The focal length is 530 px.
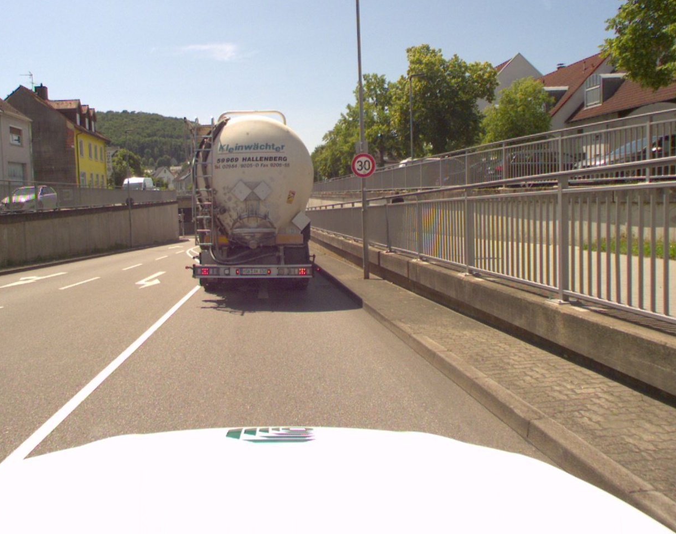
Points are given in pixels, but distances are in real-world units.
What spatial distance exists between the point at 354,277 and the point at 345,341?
6816 millimetres

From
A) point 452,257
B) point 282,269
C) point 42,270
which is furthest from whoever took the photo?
point 42,270

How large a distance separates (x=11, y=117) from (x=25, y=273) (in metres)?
22.5

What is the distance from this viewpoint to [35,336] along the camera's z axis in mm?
7145

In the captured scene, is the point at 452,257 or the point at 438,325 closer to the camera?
the point at 438,325

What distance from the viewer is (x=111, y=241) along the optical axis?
106 ft

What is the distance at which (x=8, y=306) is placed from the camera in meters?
9.77

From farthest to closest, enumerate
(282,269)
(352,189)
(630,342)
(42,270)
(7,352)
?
(352,189) → (42,270) → (282,269) → (7,352) → (630,342)

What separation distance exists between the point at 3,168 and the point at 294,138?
31.1 m

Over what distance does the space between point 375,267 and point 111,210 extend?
2382cm

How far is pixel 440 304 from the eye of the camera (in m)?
9.07

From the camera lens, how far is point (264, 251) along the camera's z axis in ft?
35.6

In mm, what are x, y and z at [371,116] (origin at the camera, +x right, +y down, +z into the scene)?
(2242, -10971, 39384)

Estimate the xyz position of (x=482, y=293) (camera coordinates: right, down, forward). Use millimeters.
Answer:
(1816, 321, 7354)

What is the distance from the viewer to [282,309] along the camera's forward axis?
9797mm

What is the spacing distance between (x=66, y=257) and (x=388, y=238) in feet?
58.7

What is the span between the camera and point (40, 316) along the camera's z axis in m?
8.65

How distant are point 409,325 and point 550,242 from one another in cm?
228

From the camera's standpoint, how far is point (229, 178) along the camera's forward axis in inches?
394

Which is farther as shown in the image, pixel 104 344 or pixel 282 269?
pixel 282 269

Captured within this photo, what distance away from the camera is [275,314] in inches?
361

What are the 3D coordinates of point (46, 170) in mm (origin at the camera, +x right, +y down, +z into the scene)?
(-28097, -9082, 47406)

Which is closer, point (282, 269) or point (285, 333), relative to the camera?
point (285, 333)
